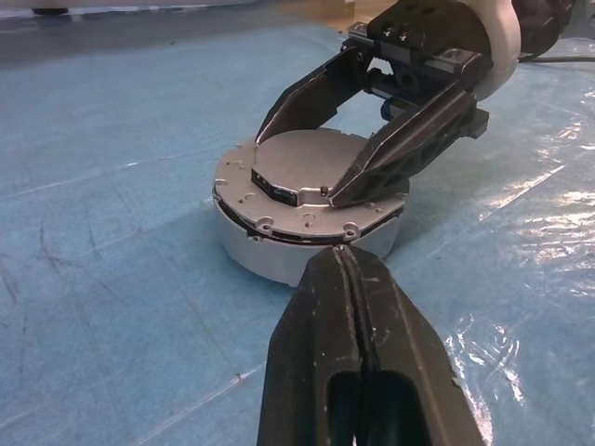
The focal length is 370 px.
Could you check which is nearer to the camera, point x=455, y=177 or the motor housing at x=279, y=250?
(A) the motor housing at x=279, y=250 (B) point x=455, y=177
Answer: A
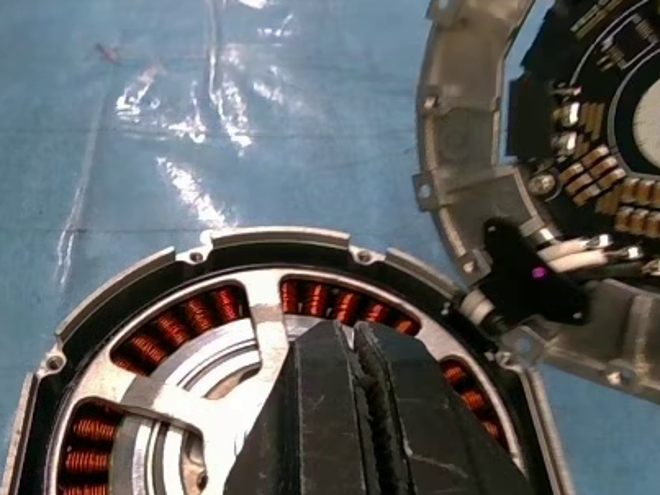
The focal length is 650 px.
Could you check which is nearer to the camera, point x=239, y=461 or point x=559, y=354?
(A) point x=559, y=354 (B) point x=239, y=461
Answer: B
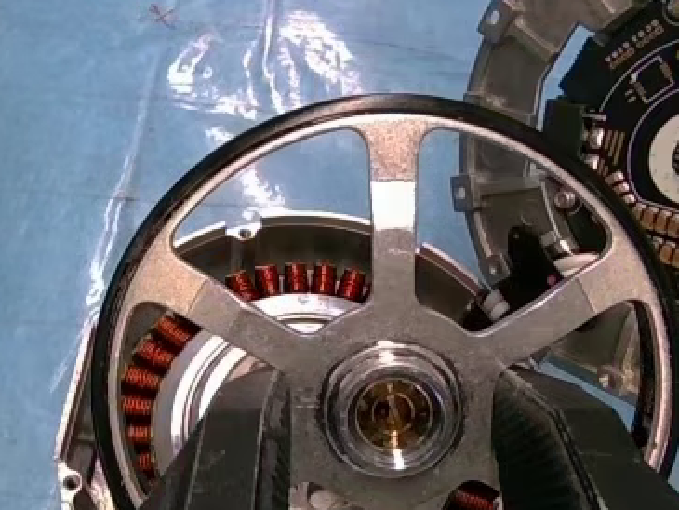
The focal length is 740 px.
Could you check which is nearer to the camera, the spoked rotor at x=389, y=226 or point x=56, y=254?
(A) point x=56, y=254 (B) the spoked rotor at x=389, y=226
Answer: B
